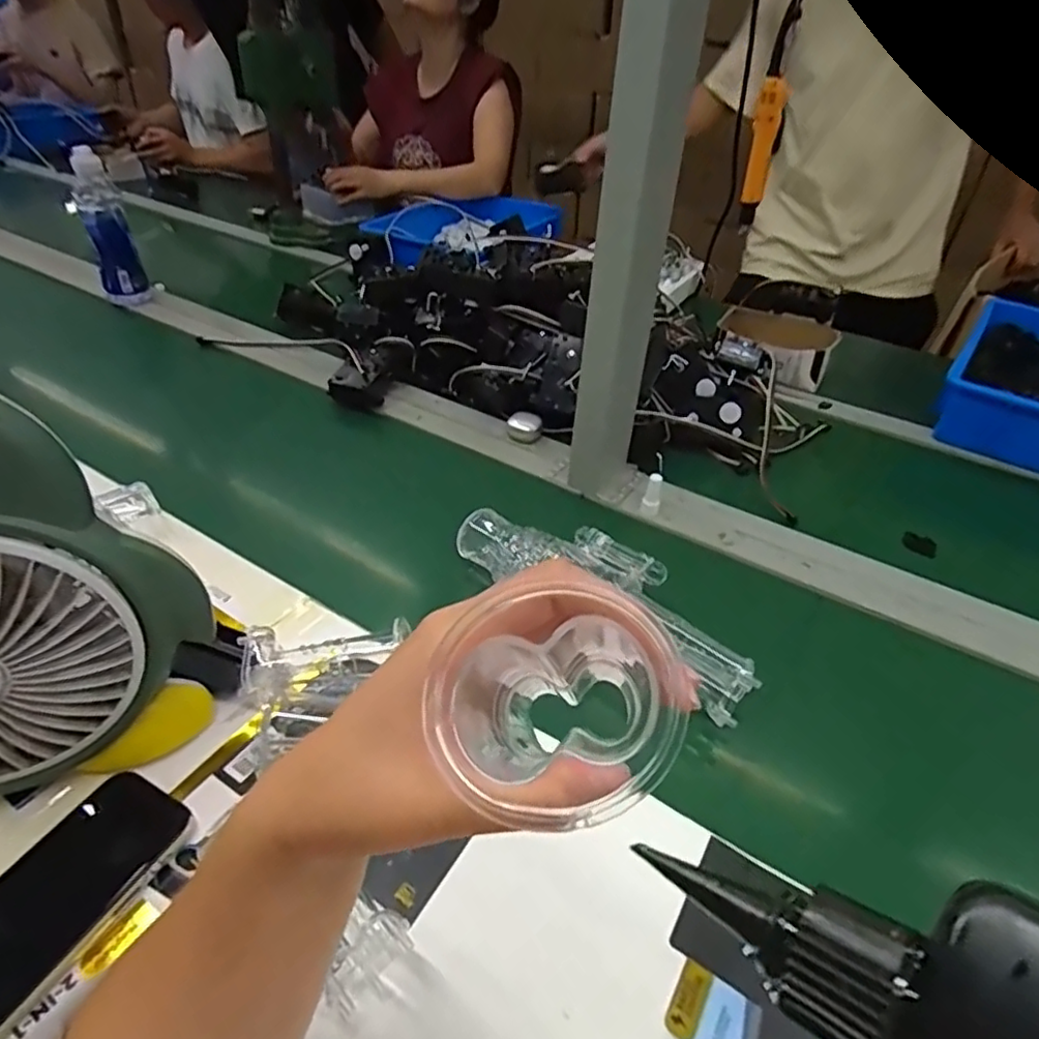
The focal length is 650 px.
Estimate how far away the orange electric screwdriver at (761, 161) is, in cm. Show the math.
Edges: (778, 76), (743, 226)
True size across the line of sight ≈ 23.9 cm
Apparent size = sqrt((778 - 743)^2 + (226 - 76)^2) = 154 px
Distance from the camera = focal length * true size / apparent size = 650 * 23.9 / 154 = 100.9 cm
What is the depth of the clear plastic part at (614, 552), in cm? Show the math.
Edges: (573, 535), (664, 582)
True size across the line of sight ≈ 9.6 cm
Apparent size = sqrt((664 - 573)^2 + (582 - 535)^2) = 102 px
Distance from the camera = focal length * true size / apparent size = 650 * 9.6 / 102 = 61.2 cm
